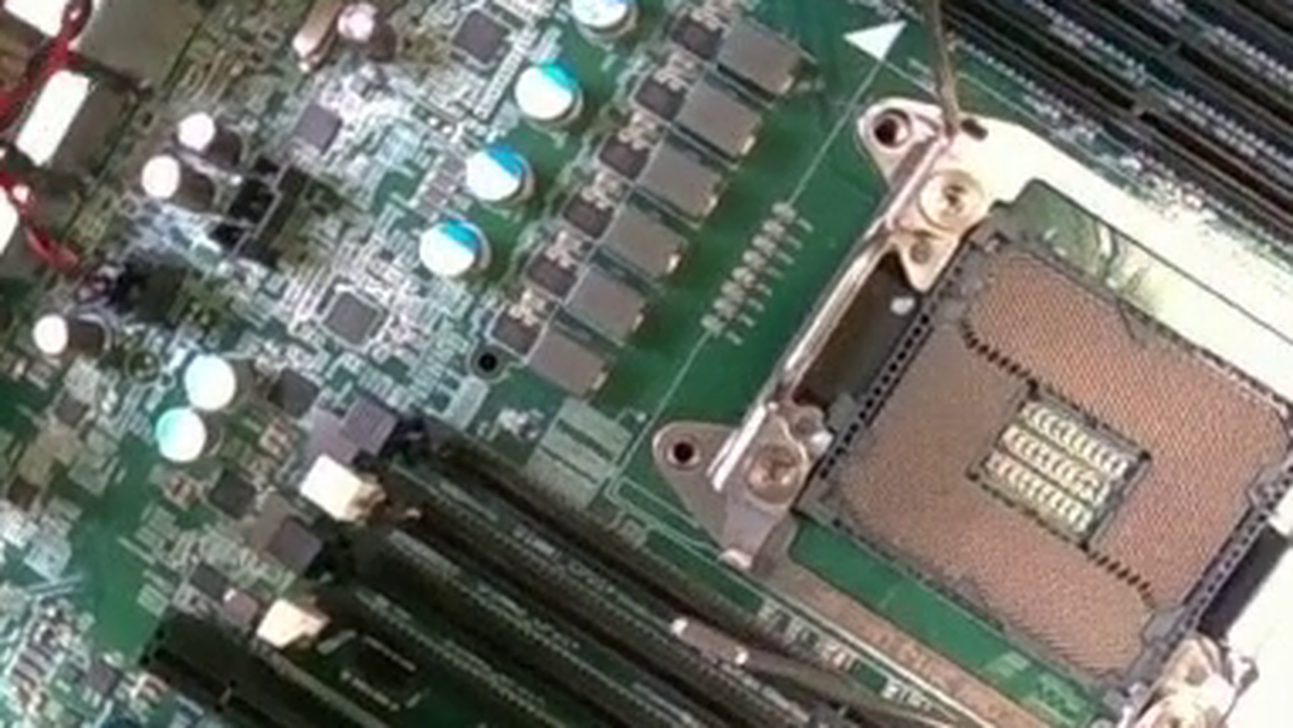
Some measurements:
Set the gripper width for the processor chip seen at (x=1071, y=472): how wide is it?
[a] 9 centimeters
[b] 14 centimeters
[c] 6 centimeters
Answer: [c] 6 centimeters
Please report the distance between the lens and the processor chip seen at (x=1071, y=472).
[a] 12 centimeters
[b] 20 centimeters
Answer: [b] 20 centimeters
